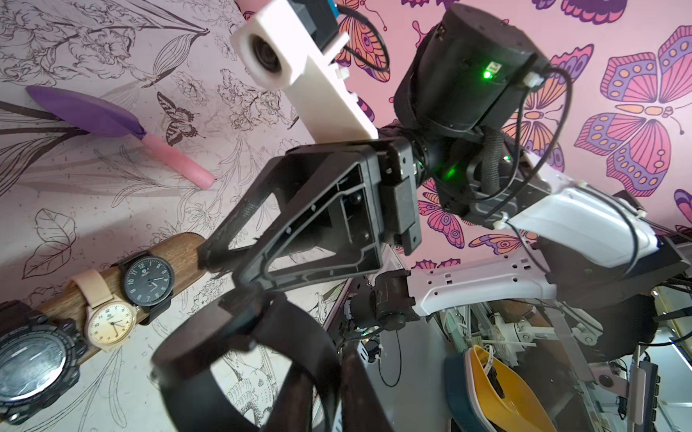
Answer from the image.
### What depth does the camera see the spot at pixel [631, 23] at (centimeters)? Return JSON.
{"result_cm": 47.1}

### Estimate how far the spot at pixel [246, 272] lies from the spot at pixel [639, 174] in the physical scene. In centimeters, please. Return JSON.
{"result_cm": 76.9}

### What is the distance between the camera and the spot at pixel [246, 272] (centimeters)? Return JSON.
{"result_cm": 11.5}

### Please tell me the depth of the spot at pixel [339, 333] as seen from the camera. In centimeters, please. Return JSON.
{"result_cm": 49.4}

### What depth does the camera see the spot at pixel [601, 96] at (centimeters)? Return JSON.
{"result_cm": 52.4}

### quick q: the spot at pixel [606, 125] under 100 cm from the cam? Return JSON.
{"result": true}

